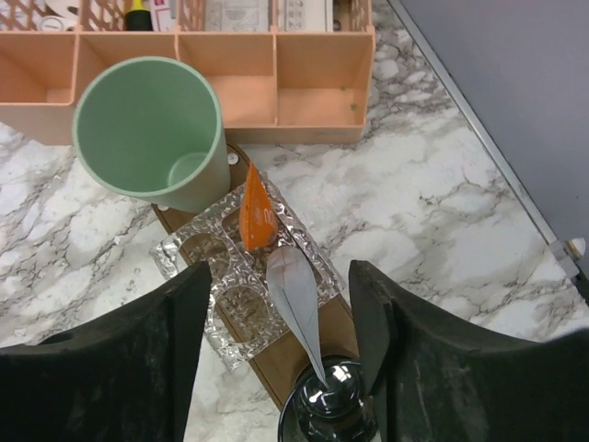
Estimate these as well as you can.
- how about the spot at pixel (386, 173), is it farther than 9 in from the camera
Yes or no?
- Yes.
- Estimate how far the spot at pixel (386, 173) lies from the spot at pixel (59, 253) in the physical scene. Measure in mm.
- 333 mm.
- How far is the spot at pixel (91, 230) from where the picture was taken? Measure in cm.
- 35.4 cm.
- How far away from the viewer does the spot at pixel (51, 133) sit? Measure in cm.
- 33.8 cm.
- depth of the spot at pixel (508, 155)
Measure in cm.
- 41.3 cm.
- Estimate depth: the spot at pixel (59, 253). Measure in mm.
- 350 mm.
